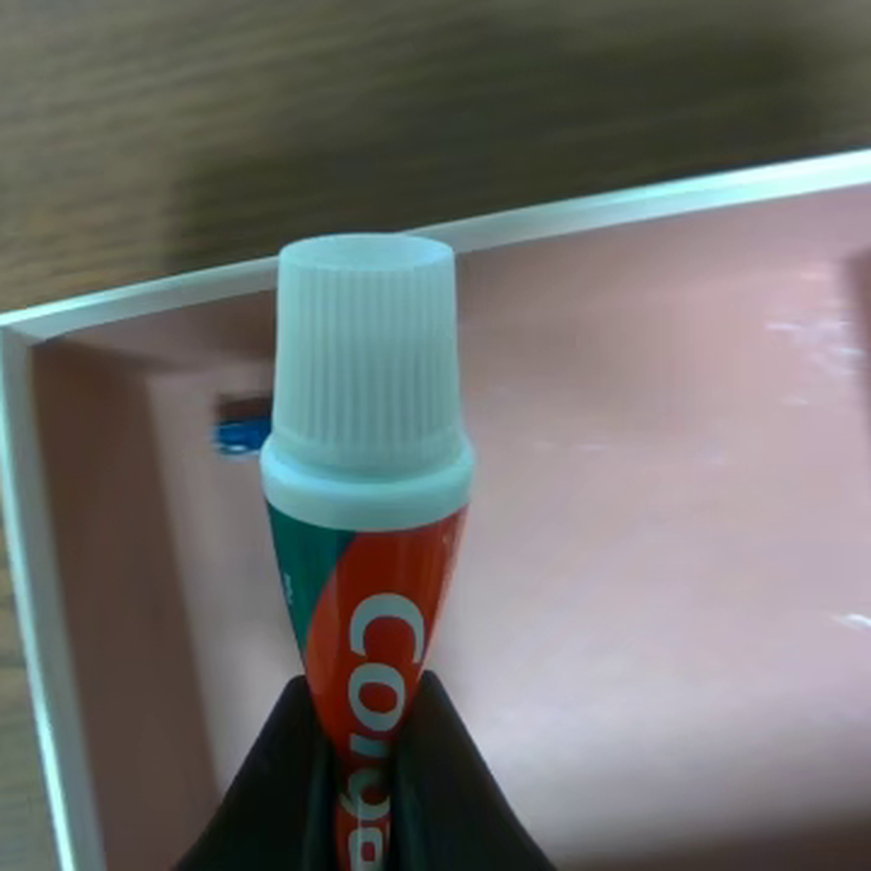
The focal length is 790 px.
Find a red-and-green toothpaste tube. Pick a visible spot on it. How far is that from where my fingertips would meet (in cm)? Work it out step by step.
Where the fingertips would meet: pixel (336, 715), depth ≈ 9.5 cm
Red-and-green toothpaste tube: pixel (366, 451), depth ≈ 6.5 cm
Ahead = object depth − fingertip depth = 6.5 − 9.5 = -3.0 cm
Right of the fingertips ≈ 0.3 cm
Down from the fingertips ≈ -3.3 cm
Straight-line distance = √(ahead² + right² + down²) = √((-3.0)² + 0.3² + (-3.3)²) = 4.5 cm
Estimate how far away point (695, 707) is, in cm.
20.2
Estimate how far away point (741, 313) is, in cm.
20.4
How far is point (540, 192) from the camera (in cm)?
20.9
